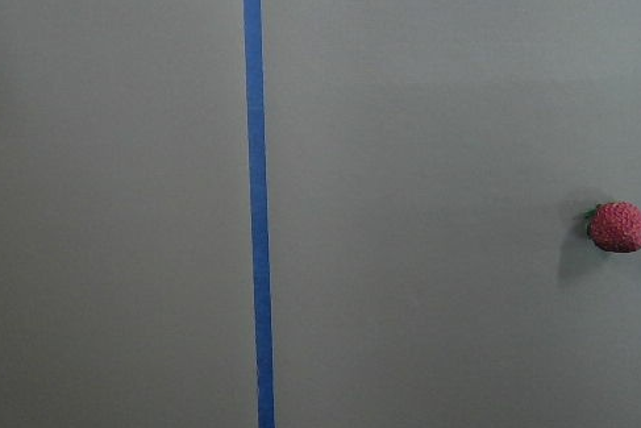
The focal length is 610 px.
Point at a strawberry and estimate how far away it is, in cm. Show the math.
Pixel: (619, 228)
Edges: (617, 202), (617, 252)
Apparent span = 252 - 202 = 50 px
Actual span ≈ 2.9 cm
Distance from the camera = focal length * actual span / apparent span = 610 * 2.9 / 50 = 35.4 cm
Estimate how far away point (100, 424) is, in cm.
36.3
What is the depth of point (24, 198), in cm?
35.0
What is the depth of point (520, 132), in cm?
36.5
